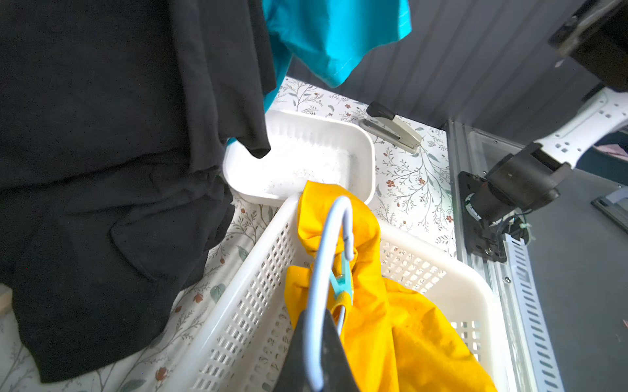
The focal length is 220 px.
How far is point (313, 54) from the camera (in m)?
0.23
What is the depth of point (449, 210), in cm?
44.9
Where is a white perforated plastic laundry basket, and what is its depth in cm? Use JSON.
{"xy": [234, 357], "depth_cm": 22.1}
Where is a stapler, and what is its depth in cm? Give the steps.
Location: (382, 124)
Endpoints: (366, 113), (419, 144)
Span in pixels = sqrt((419 - 366)^2 + (144 - 113)^2) = 61 px
Physical span ≈ 14.1 cm
Depth = focal length * physical span / span in pixels = 220 * 14.1 / 61 = 50.9 cm
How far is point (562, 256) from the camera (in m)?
0.43
